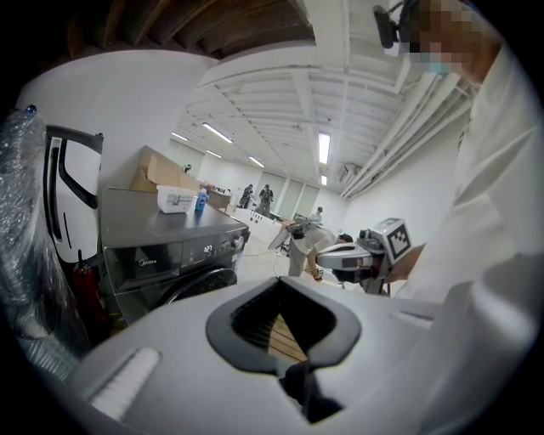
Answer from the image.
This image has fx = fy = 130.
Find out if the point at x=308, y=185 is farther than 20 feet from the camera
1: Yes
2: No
2
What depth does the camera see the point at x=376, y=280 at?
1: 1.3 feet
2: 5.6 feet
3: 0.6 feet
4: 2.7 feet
3
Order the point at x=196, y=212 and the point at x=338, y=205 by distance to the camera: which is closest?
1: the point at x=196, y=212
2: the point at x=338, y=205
1
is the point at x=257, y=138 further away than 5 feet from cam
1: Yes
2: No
1
